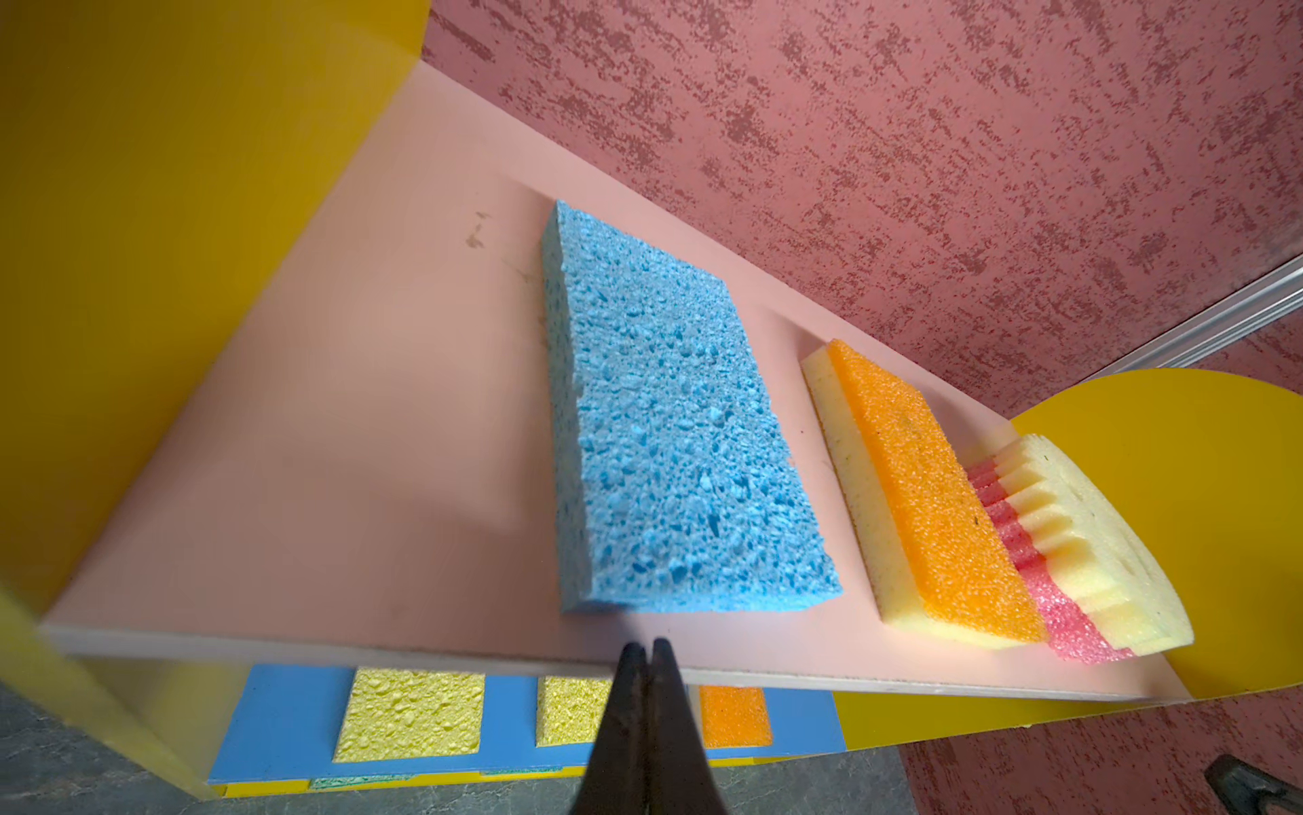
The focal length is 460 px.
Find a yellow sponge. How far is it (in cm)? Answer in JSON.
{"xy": [414, 714], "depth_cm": 27.2}
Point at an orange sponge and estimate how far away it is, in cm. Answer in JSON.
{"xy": [735, 714], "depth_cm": 38.1}
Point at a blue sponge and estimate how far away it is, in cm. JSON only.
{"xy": [685, 516], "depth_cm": 10.8}
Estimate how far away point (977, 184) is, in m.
0.388
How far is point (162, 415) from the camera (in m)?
0.072
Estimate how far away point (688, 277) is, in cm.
17.4
